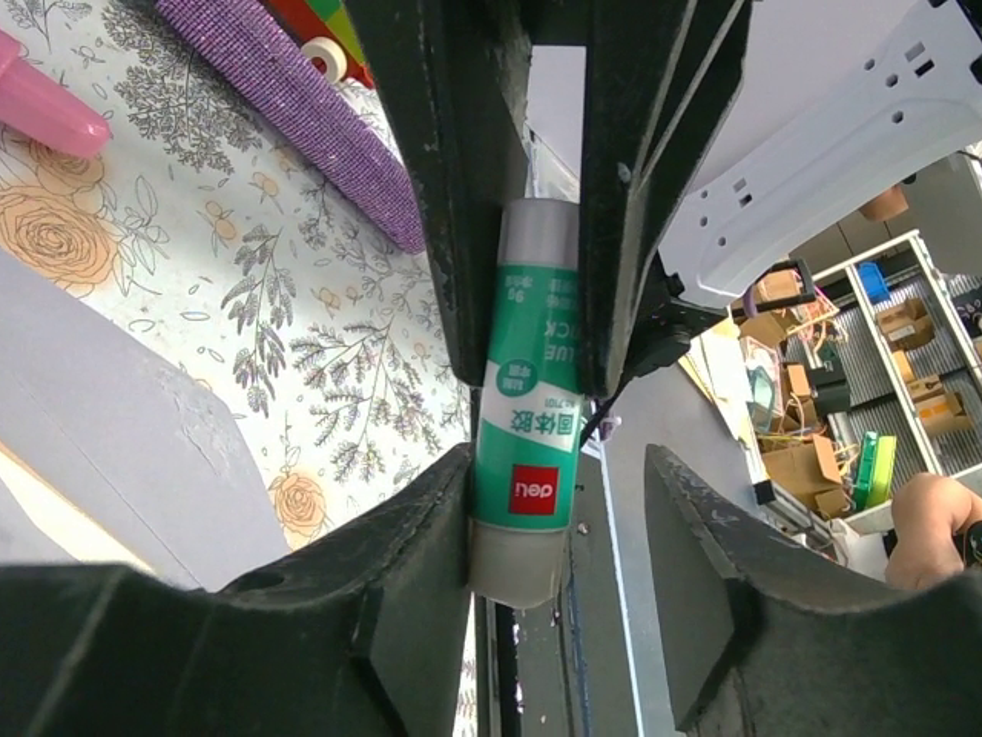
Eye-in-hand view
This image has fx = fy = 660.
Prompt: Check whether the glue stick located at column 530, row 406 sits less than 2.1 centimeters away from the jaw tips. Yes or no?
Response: no

